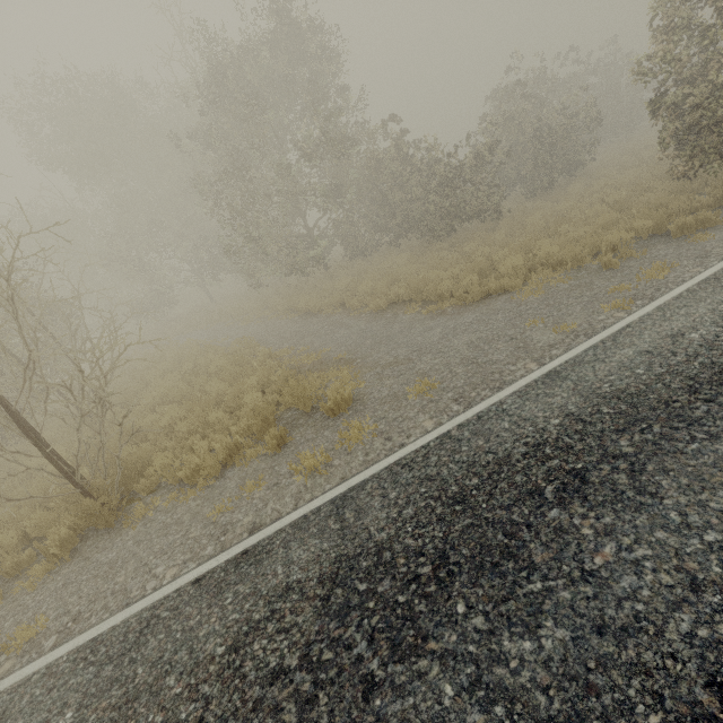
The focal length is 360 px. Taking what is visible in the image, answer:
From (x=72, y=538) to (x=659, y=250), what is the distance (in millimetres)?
12908

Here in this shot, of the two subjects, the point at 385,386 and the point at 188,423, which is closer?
the point at 385,386

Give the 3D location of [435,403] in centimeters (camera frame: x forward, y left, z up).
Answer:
(593, -121, -69)

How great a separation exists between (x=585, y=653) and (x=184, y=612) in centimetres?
370

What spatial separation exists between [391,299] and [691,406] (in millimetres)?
9776

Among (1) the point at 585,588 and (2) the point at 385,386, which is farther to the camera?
(2) the point at 385,386

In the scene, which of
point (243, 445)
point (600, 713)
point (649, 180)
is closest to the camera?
point (600, 713)

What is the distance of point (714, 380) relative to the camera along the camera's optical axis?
3.96 m

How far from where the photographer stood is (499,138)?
19.3 m

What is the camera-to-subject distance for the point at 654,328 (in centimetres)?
529

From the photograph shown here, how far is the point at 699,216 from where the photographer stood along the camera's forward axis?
8.22m

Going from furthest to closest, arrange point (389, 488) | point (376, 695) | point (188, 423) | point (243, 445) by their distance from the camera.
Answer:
1. point (188, 423)
2. point (243, 445)
3. point (389, 488)
4. point (376, 695)

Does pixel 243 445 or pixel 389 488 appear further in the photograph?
pixel 243 445

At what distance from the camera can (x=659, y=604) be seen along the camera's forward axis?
2.40m

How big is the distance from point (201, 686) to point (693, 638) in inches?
142

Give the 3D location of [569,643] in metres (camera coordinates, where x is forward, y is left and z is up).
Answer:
(2.39, -1.38, -1.86)

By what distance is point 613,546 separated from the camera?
282 cm

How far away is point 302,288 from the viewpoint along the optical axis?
2006 centimetres

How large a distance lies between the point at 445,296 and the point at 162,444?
27.9 feet

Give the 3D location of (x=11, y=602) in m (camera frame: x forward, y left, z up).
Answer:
(5.30, 5.12, -3.53)

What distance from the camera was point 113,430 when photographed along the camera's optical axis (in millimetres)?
9703

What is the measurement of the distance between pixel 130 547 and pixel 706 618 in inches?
260

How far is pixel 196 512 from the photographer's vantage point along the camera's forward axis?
5645 millimetres
